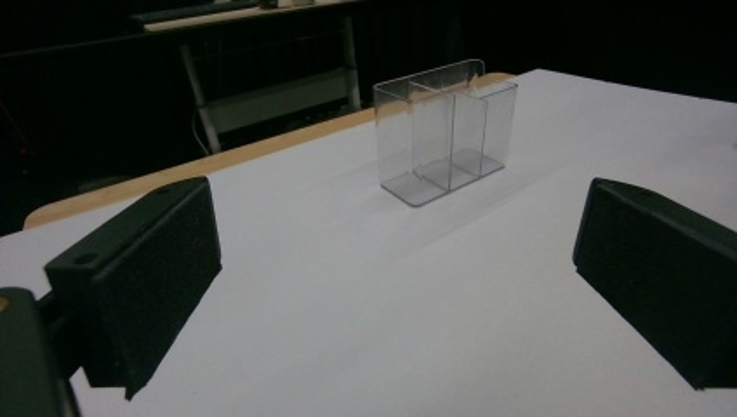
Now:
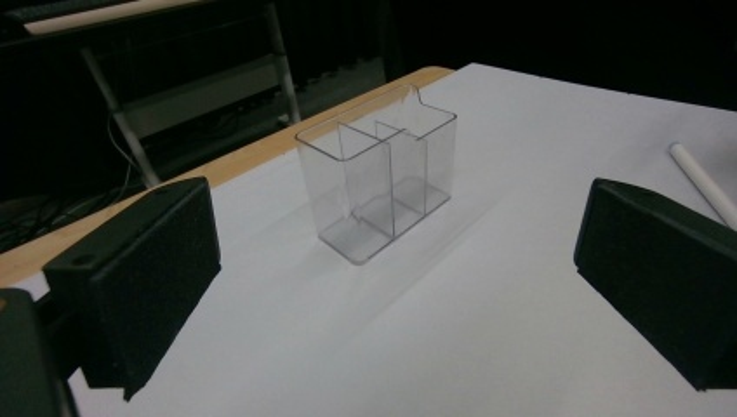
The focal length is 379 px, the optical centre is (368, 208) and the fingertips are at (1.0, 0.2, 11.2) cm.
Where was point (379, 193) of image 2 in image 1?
[440, 158]
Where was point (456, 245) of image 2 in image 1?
[506, 204]
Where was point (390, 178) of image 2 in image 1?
[450, 146]
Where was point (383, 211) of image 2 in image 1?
[441, 171]
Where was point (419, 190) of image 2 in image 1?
[476, 159]
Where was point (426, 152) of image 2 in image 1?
[485, 115]
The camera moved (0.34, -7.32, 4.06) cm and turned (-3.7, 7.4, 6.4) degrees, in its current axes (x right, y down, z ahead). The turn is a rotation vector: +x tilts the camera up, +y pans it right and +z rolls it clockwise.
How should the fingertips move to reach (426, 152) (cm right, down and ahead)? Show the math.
In image 1: (485, 115)
Lens distortion: small
Corrected for the turn = (485, 115) rotated by (3.7, -7.4, -6.4) degrees = (423, 82)
Shift in y = 82 - 152 = -70 px
Pixels from centre = 82 - 208 = -126 px
Depth = (focal length * move down - pixels from centre * move ahead) / shift = (379 * (-7.32) - (-126) * 4.06) / (-70) = (-2774.28 - (-511.56)) / (-70) = -2262.72 / (-70) = 32.3 cm
Right of the camera = (x - centre x) * depth / focal length = (426 - 368) * 32.3 / 379 = 4.9 cm
Down from the camera = (y - centre y) * depth / focal length = (152 - 208) * 32.3 / 379 = -4.8 cm
From the fingertips = (right, down, depth) - fingertips = (4.9, -4.8, 32.3) - (1.0, 0.2, 11.2) = (3.9, -5.0, 21.1) cm
Would the fingertips close on that exact spot? no
